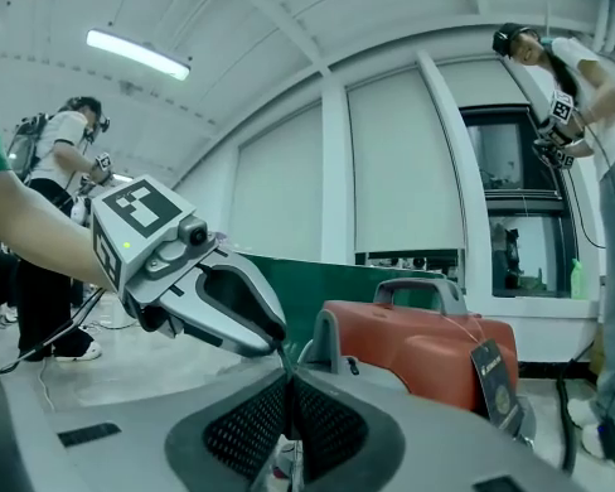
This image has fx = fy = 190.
As seen in the photo, which lies farther from the camera: the spot at <425, 187> or the spot at <377, 275>? Reply in plain English. Answer: In terms of distance to the camera, between the spot at <425, 187> and the spot at <377, 275> the larger belongs to the spot at <425, 187>.
Need depth of the spot at <122, 189> from the camera. Use cm. Reply in plain English. Answer: The spot at <122, 189> is at a depth of 13cm.
Estimate the distance between the camera and the spot at <135, 382>. Use cm. Reply in plain English. Answer: The distance between the camera and the spot at <135, 382> comes out to 48cm.
